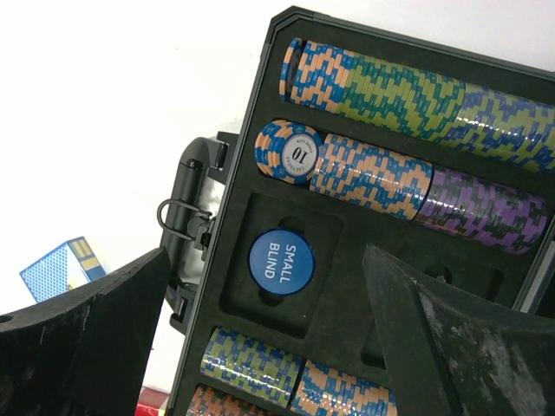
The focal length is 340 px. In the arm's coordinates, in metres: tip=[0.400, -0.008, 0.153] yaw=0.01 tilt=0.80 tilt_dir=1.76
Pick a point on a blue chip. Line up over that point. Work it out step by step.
Blue chip: pixel (282, 264)
Spot straight below the gripper: (296, 224)
Offset right in the picture ≈ -0.010 m
Offset up in the picture ≈ -0.031 m
Picture right, in the arm's axes = (cos(yaw), sin(yaw)) = (cos(0.01), sin(0.01)) = (1.000, 0.010)
Picture up, in the arm's axes = (-sin(yaw), cos(yaw)) = (-0.010, 1.000)
Move = offset right * picture right + offset up * picture up = -0.010 * (1.000, 0.010) + (-0.031) * (-0.010, 1.000) = (-0.010, -0.031) m
New position = tip + move = (0.400, -0.008) + (-0.010, -0.031) = (0.390, -0.039) m
Length of the move = sqrt((-0.010)^2 + (-0.031)^2) = 0.033 m
Lined up already (within 0.02 m)? 0.033 >= 0.02, so no
